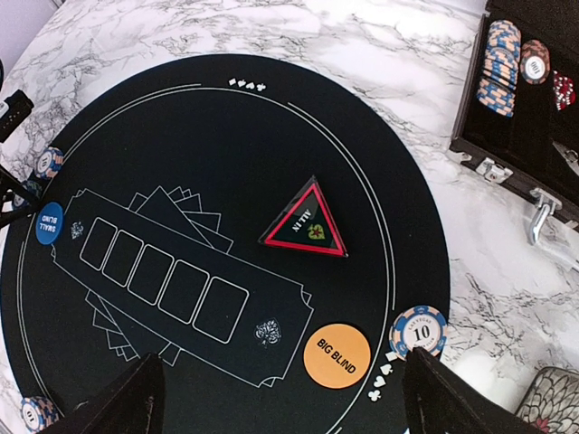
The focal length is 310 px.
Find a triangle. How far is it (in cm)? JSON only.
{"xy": [304, 226], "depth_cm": 23.9}
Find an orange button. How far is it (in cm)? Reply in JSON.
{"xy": [336, 353], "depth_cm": 21.0}
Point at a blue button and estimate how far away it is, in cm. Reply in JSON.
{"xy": [51, 217], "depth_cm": 28.1}
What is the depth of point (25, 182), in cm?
28.6
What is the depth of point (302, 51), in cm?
30.2
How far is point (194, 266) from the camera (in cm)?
24.6
